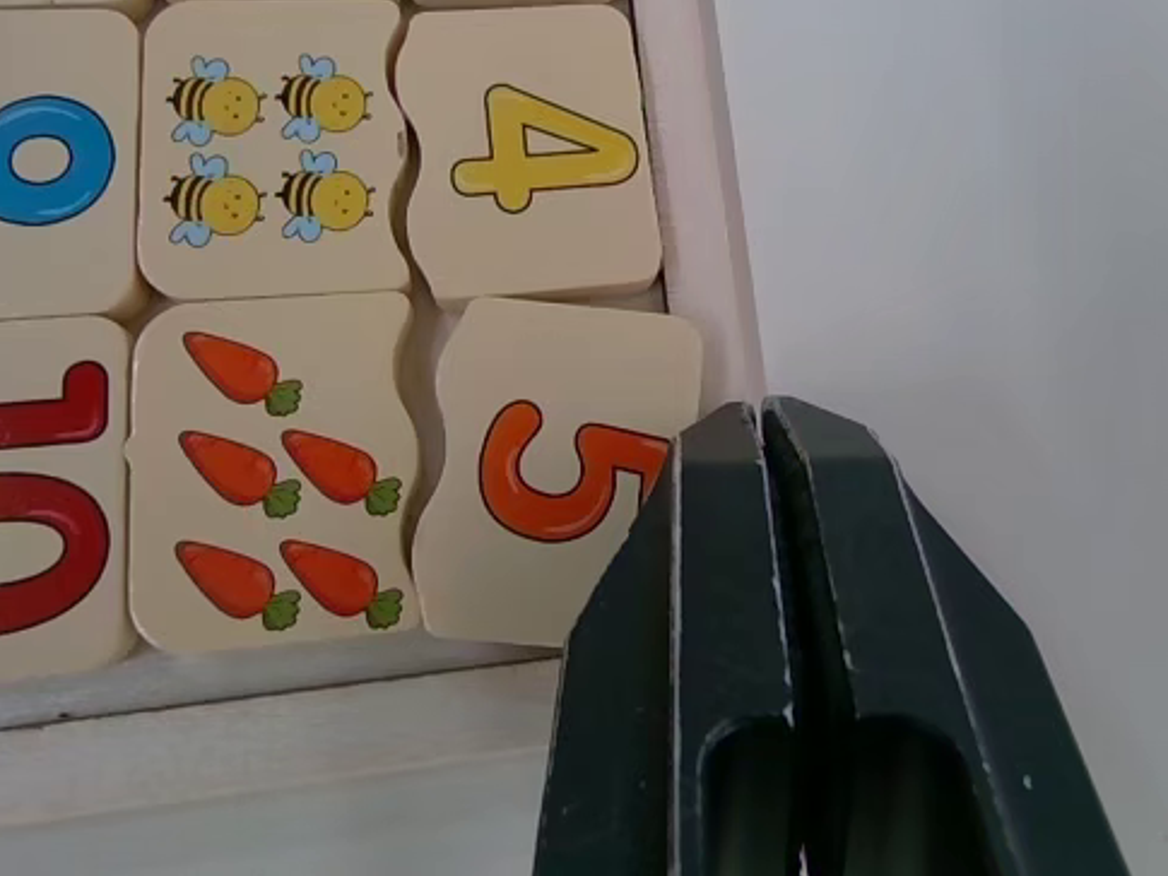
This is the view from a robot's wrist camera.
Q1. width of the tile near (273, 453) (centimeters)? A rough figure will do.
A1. about 3 centimeters

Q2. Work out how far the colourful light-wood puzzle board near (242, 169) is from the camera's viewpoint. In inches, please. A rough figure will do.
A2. about 4 inches

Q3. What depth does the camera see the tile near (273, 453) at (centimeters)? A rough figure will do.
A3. about 9 centimeters

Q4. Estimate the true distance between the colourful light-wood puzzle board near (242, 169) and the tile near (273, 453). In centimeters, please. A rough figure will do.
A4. about 3 centimeters

